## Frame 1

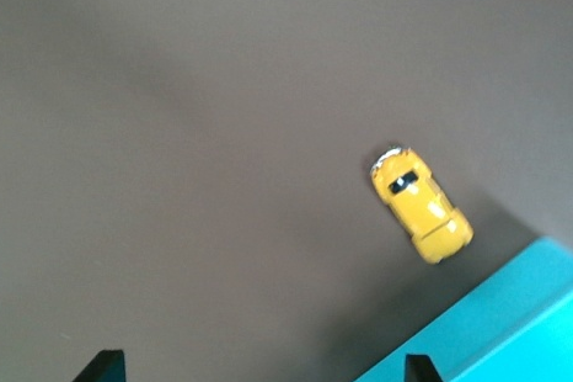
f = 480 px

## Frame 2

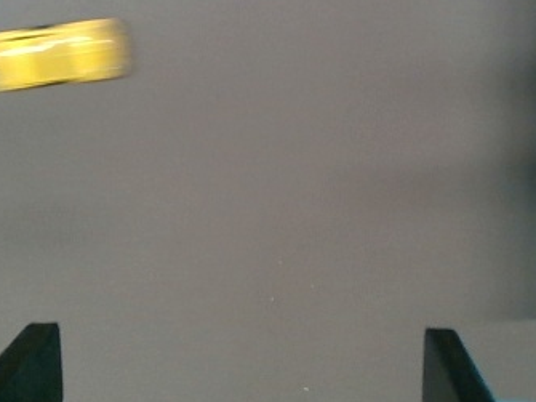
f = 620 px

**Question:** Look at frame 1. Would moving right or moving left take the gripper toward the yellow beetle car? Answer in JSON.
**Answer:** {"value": "right"}

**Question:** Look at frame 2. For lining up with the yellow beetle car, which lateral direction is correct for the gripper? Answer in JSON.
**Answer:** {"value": "left"}

